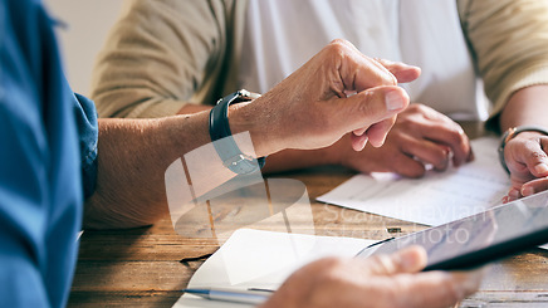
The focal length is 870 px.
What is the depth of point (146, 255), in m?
1.004
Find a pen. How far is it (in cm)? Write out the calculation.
Position in the image: (233, 294)
Edge pixels: (182, 291), (269, 296)
Apparent size = sqrt((269 - 182)**2 + (296 - 291)**2) = 87 px
True size ~ 8.5 cm
Depth = focal length * true size / apparent size = 870 * 8.5 / 87 = 85.0 cm
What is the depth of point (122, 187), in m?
1.065
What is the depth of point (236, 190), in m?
1.128
